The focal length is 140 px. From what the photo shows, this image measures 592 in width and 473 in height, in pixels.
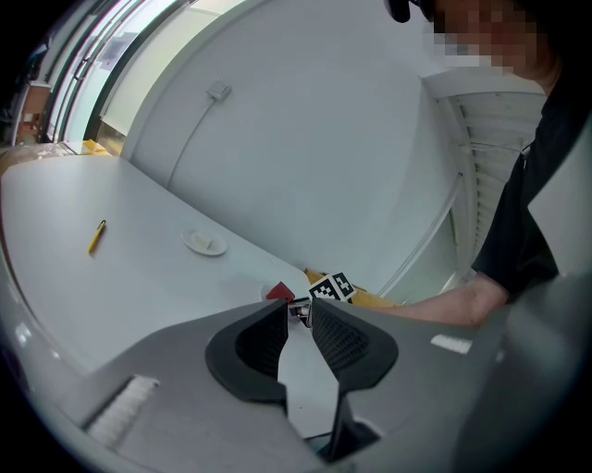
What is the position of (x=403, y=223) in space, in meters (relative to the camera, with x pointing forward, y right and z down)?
(0.970, 0.860, -0.093)

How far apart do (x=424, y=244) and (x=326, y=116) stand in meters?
1.470

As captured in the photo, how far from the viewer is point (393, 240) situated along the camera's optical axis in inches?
39.99

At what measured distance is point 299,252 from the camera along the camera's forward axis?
2.686 feet

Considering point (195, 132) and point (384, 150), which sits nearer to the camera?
point (195, 132)

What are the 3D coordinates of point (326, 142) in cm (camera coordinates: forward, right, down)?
(59.5, 13.8, -44.4)

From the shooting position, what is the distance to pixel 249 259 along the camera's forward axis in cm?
49.3

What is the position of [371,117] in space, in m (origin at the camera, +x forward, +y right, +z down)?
(0.574, 0.402, -0.638)

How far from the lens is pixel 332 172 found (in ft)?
2.184

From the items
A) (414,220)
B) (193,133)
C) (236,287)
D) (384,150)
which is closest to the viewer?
(236,287)

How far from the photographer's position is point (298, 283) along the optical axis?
570 mm

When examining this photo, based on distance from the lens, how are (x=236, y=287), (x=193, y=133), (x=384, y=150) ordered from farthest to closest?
(x=384, y=150), (x=193, y=133), (x=236, y=287)

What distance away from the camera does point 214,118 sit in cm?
44.6

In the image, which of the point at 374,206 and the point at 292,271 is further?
the point at 374,206

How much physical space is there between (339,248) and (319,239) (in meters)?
0.169

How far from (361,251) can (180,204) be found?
1.082 metres

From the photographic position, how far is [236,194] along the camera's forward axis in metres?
0.605

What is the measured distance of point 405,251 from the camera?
1.153 meters

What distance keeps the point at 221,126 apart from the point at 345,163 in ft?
2.022

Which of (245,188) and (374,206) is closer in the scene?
(245,188)

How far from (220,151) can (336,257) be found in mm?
883

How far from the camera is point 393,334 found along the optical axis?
4.6 cm

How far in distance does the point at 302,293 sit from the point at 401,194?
0.945 m
